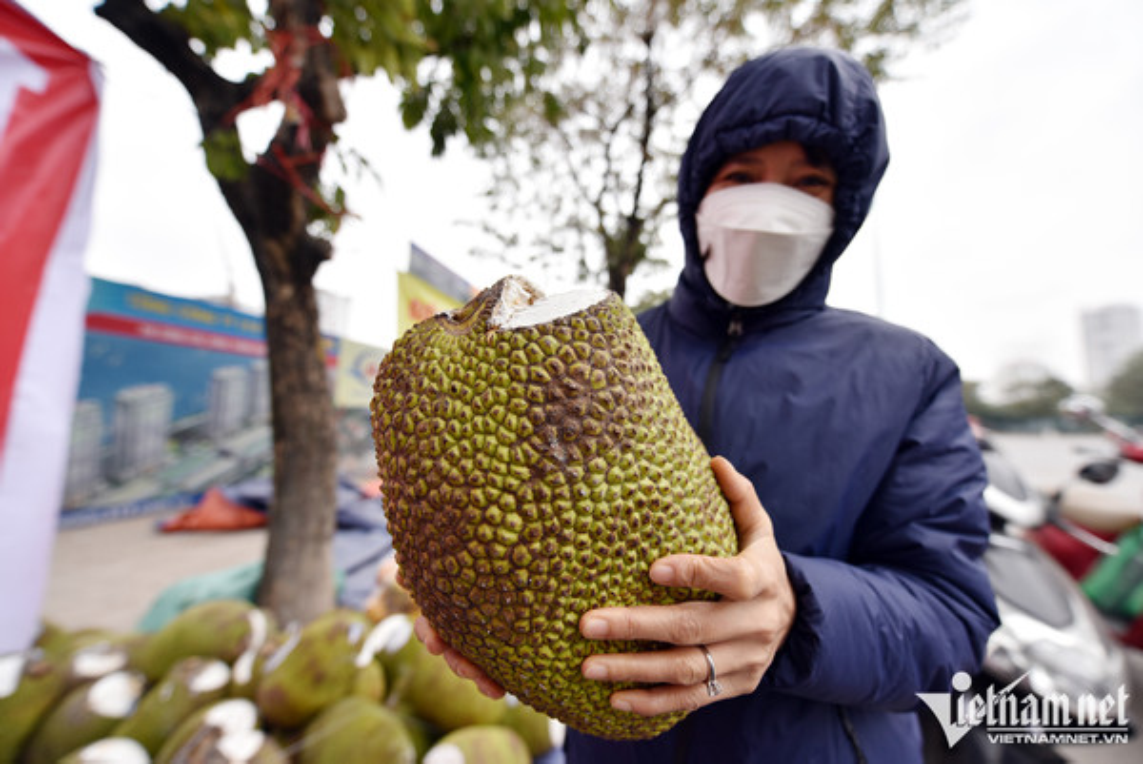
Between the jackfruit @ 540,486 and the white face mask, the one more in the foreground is the jackfruit.
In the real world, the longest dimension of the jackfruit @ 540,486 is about 11.0 in.
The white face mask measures 5.0 in across.
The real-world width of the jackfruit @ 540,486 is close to 7.8 in.
